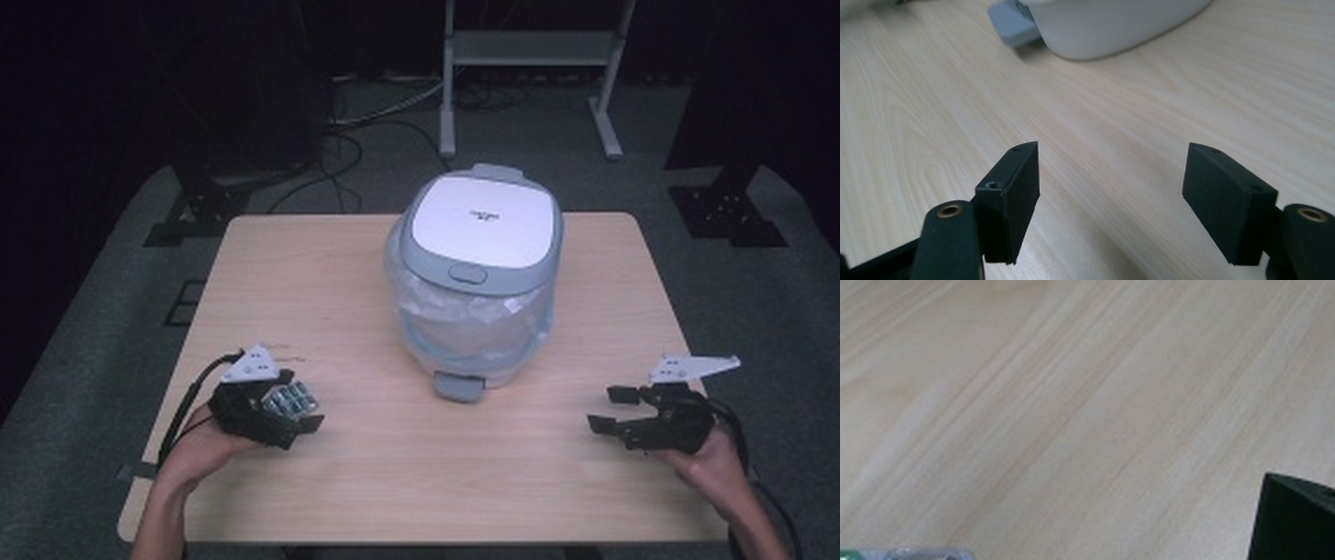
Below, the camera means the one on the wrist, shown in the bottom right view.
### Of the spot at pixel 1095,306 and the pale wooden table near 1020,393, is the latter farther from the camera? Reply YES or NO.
NO

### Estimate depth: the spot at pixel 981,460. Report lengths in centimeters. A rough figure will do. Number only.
16

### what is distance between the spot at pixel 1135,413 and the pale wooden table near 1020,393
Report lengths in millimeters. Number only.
41

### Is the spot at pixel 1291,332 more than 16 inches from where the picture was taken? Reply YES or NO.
NO

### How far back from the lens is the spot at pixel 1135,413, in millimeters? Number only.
188

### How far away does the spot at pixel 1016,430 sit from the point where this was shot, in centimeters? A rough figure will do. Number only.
17

